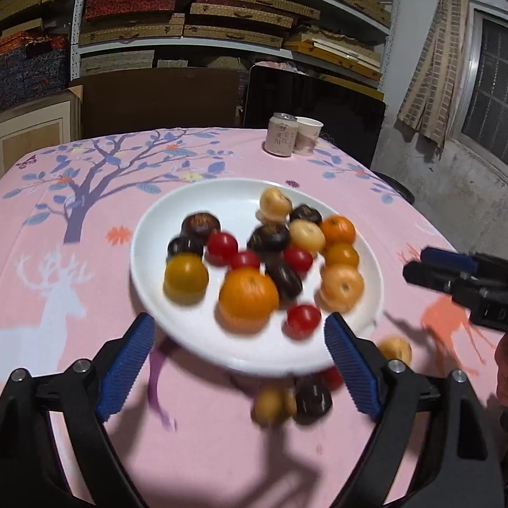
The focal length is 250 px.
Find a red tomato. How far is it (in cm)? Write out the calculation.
Pixel: (221, 243)
Opposite edges: (222, 231), (222, 265)
Size in the image = 265 - 231 = 34 px
Real size ≈ 3.3 cm
Depth = focal length · real size / size in the image = 250 · 3.3 / 34 = 24.3 cm
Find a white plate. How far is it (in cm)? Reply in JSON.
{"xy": [267, 353], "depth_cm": 18.2}
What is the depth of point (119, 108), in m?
0.986
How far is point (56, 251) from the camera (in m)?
0.228
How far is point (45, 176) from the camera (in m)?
0.338
